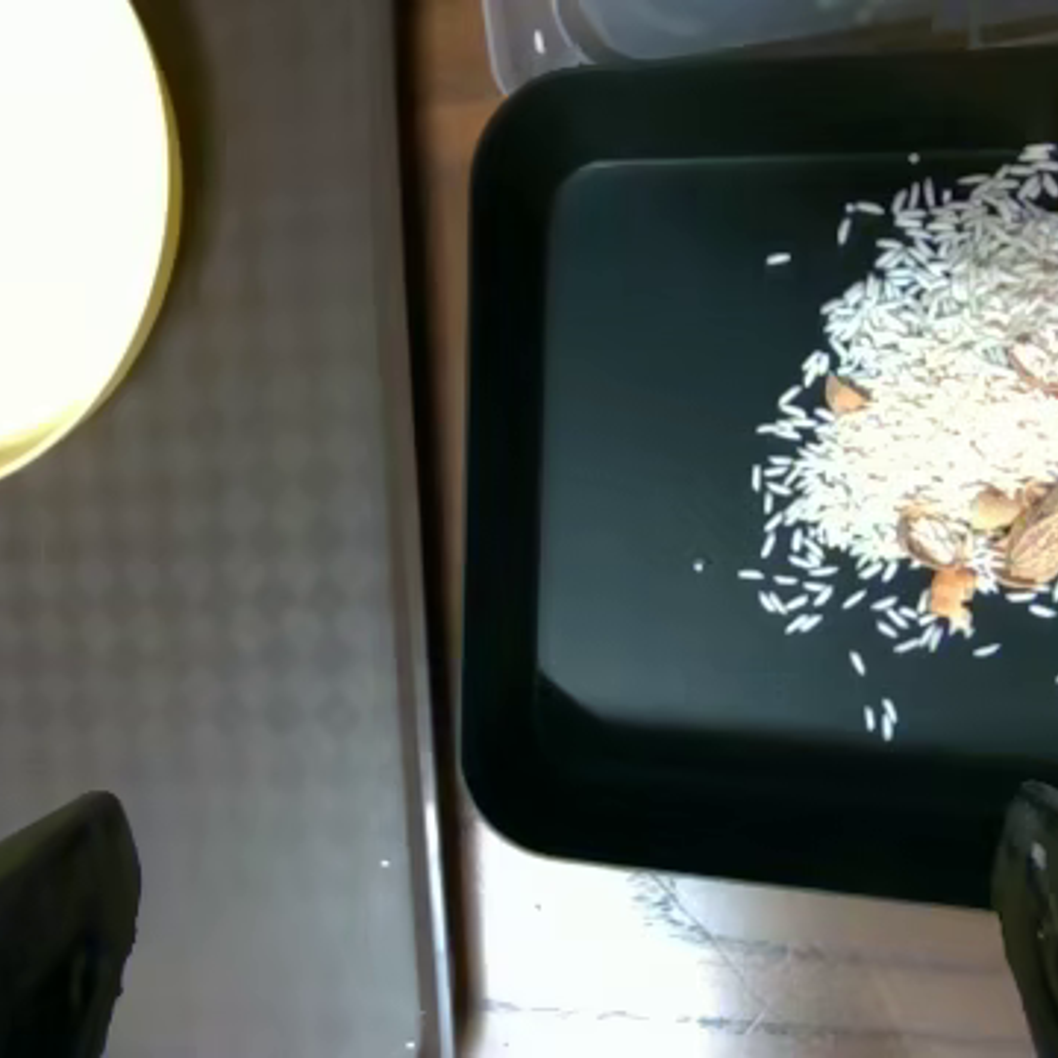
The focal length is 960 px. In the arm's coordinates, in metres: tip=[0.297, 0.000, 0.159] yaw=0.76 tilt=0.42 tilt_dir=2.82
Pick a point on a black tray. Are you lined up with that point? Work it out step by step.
Black tray: at (668, 747)
Where the gripper would land: (677, 620)
Gap right in the image ~ -0.001 m
Gap up in the image ~ -0.036 m
Image right, in the arm's axes = (cos(yaw), sin(yaw)) = (cos(0.76), sin(0.76)) = (0.725, 0.689)
Image up, in the arm's axes = (-sin(yaw), cos(yaw)) = (-0.689, 0.725)
Move = gap right * image right + gap up * image up = -0.001 * (0.725, 0.689) + (-0.036) * (-0.689, 0.725) = (0.024, -0.027) m
Goal = tip + move = (0.297, 0.000) + (0.024, -0.027) = (0.321, -0.027) m
Distance to move = sqrt(0.024**2 + (-0.027)**2) = 0.036 m
Lined up (within 0.02 m)? 0.036 >= 0.02, so no
